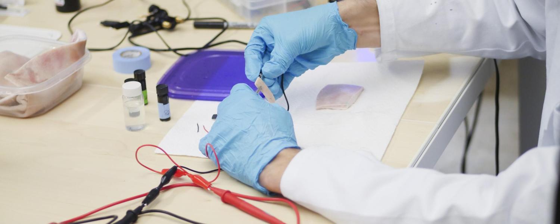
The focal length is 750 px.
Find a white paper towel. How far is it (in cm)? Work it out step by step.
Position in the image: (326, 123)
Edges: (160, 143), (413, 92)
Size in the image = √((413 − 160)² + (143 − 92)²) = 258 px
True size ≈ 35.3 cm
Distance = focal length × true size ÷ size in the image = 750 × 35.3 ÷ 258 = 102.6 cm
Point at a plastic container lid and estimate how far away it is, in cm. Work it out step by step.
Position in the image: (207, 75)
Edges: (158, 83), (243, 68)
Size in the image = √((243 − 158)² + (83 − 68)²) = 86 px
True size ≈ 13.0 cm
Distance = focal length × true size ÷ size in the image = 750 × 13.0 ÷ 86 = 113.4 cm
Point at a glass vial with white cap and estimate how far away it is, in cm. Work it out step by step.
Position in the image: (133, 106)
Edges: (131, 81), (135, 130)
Size in the image = √((135 − 131)² + (130 − 81)²) = 49 px
True size ≈ 6.6 cm
Distance = focal length × true size ÷ size in the image = 750 × 6.6 ÷ 49 = 101.0 cm
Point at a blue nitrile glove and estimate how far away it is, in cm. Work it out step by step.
Position in the image: (248, 134)
Edges: (237, 179), (258, 96)
Size in the image = √((258 − 237)² + (179 − 96)²) = 86 px
True size ≈ 10.4 cm
Distance = focal length × true size ÷ size in the image = 750 × 10.4 ÷ 86 = 90.7 cm
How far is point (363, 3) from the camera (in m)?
1.09
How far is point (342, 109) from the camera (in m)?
1.03
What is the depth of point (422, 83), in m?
1.09
